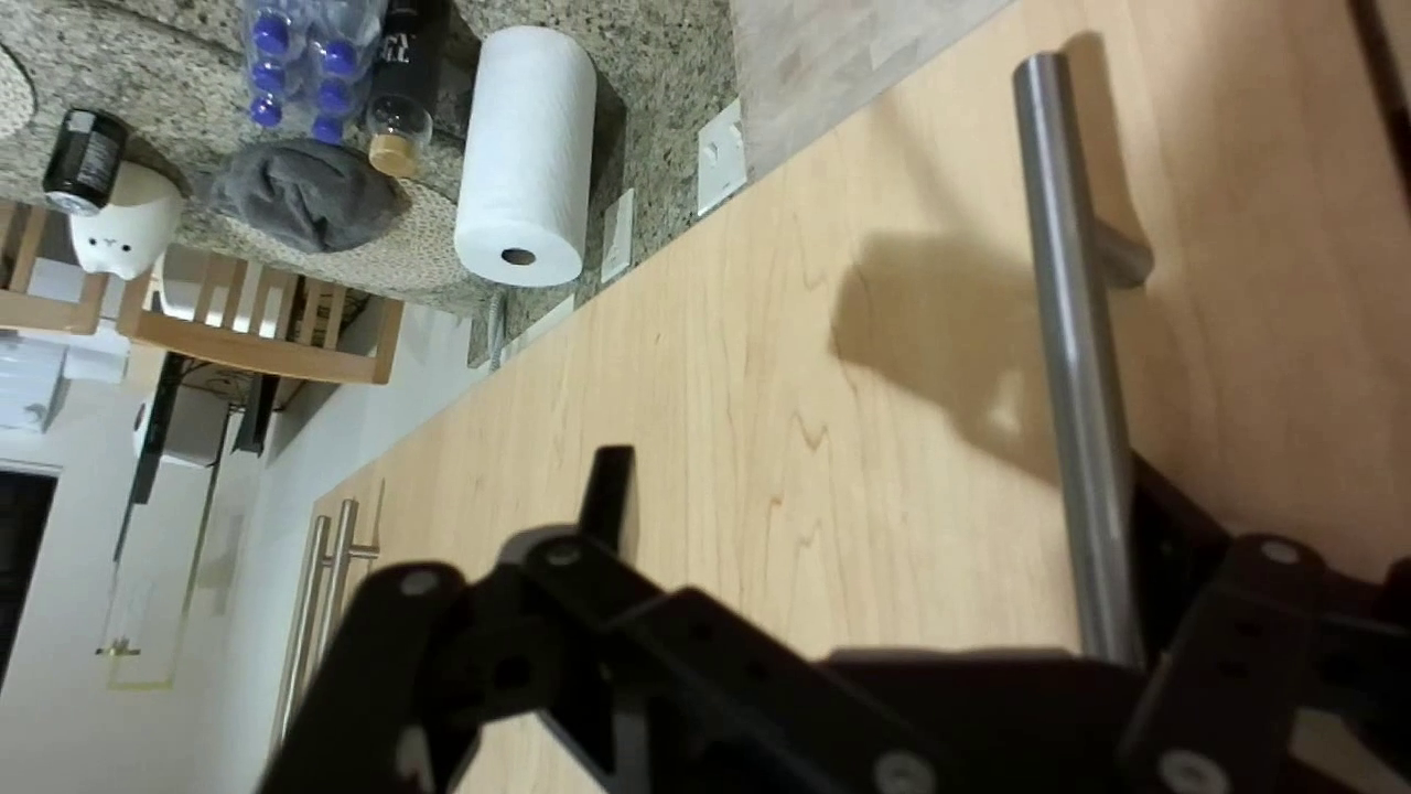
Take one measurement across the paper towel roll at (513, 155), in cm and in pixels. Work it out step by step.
Actual size ≈ 14.9 cm
Edge pixels: (466, 151), (590, 162)
Size in the image = √((590 - 466)² + (162 - 151)²) = 124 px
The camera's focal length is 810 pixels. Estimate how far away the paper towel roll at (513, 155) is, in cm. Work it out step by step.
Depth = focal length × actual size / size in the image = 810 × 14.9 / 124 = 97.3 cm
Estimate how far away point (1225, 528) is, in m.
0.14
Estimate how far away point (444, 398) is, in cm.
163.6
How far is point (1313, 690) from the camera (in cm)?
11.2
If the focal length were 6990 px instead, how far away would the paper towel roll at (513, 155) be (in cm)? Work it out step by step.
Depth = focal length × actual size / size in the image = 6990 × 14.9 / 124 = 839.9 cm
